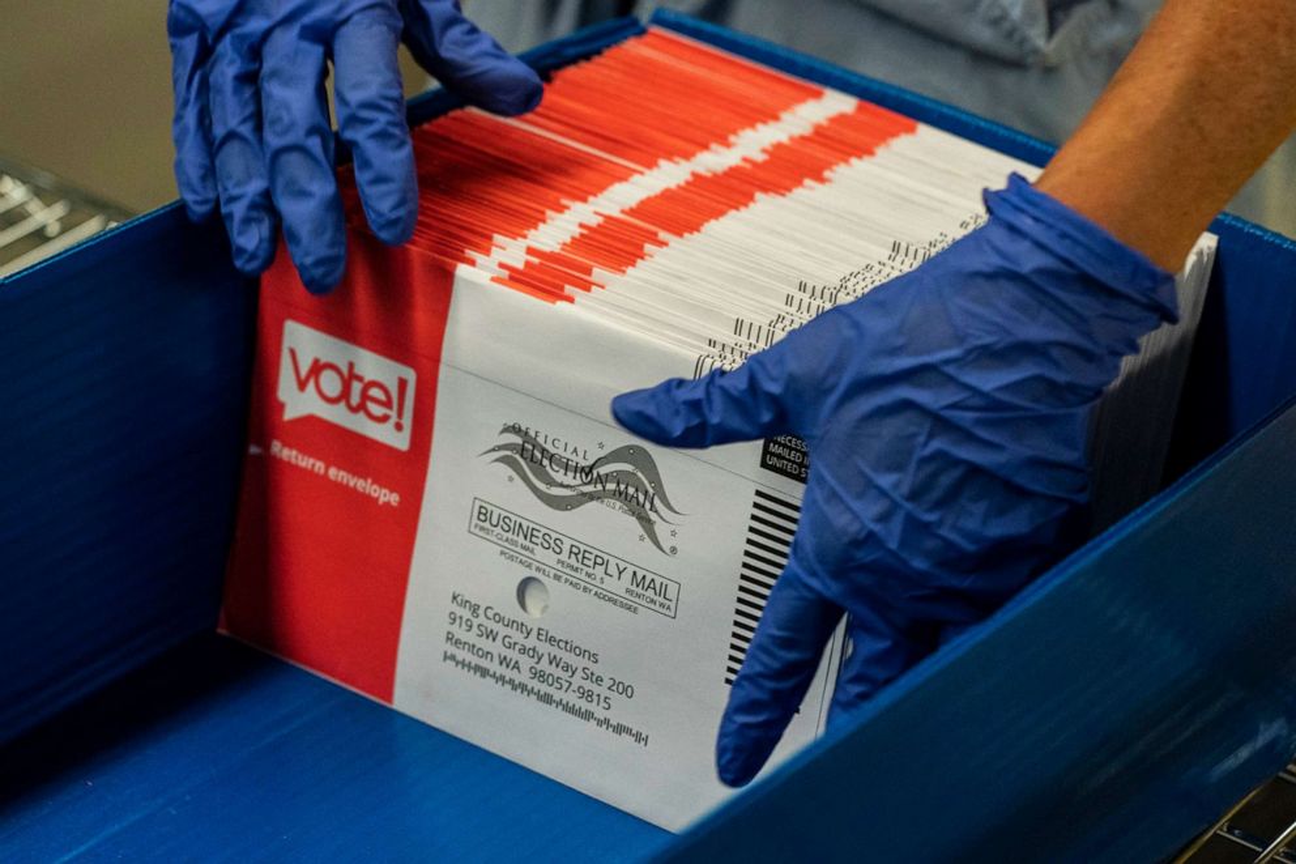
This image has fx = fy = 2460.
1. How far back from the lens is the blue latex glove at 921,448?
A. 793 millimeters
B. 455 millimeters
A. 793 millimeters
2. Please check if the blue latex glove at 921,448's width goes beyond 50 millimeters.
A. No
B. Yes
B. Yes
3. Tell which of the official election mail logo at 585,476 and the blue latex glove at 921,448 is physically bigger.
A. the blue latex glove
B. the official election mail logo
A. the blue latex glove
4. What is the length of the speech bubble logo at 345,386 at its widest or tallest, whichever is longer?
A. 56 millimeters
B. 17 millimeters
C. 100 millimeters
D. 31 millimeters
A. 56 millimeters
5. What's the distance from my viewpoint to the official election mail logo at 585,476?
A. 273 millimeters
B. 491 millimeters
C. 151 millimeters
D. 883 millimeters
D. 883 millimeters
